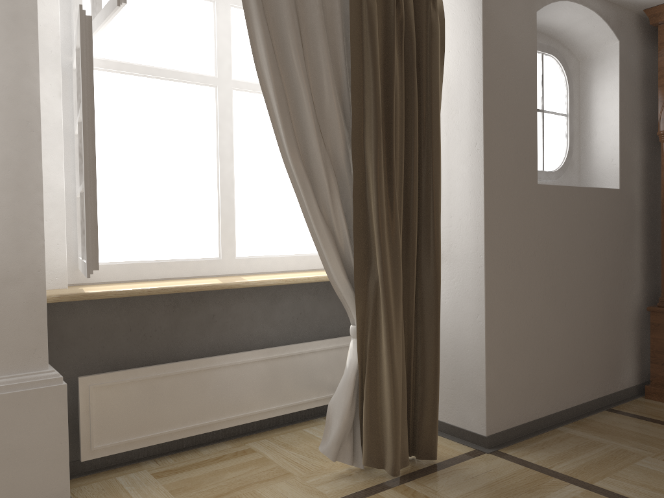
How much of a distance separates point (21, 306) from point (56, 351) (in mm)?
469

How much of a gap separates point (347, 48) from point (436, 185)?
69 centimetres

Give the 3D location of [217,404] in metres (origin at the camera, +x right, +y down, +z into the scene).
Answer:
(-0.54, 0.74, 2.73)

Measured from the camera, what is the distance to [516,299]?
2791mm

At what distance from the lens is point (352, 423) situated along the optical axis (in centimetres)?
241

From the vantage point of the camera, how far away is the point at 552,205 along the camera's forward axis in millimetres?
2955

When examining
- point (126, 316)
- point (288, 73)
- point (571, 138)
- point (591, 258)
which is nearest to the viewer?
point (288, 73)

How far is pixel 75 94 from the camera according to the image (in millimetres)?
2498

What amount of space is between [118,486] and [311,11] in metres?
2.07

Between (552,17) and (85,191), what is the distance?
2609 mm

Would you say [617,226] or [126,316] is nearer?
[126,316]

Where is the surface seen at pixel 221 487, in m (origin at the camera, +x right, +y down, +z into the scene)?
(-0.44, 0.96, 2.31)

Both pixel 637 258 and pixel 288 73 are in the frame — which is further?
pixel 637 258

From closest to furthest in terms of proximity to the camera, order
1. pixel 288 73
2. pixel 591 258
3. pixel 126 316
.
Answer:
pixel 288 73
pixel 126 316
pixel 591 258

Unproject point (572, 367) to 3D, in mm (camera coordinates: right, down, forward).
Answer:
(1293, 639, 3088)

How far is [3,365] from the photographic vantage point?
6.49 ft

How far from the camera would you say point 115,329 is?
2.55m

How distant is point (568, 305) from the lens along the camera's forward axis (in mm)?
3054

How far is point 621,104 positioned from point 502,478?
89.1 inches

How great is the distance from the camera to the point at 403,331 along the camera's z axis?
252cm

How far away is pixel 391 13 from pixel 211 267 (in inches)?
58.4

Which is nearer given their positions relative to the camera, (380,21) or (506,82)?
(380,21)

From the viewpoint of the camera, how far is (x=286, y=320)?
307 cm
